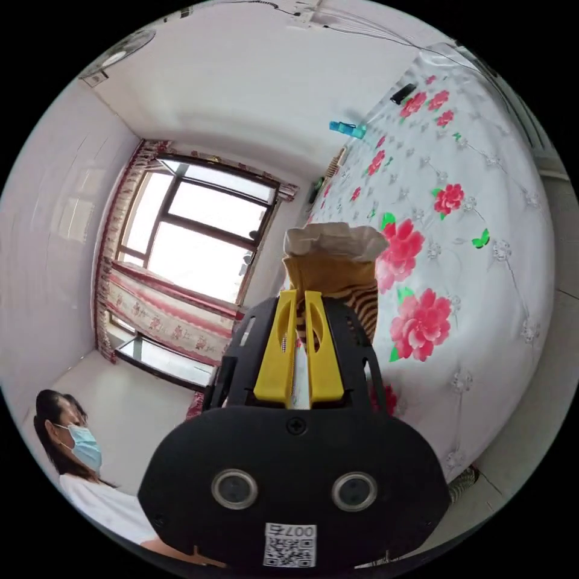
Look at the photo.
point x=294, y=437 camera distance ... 4.1 cm
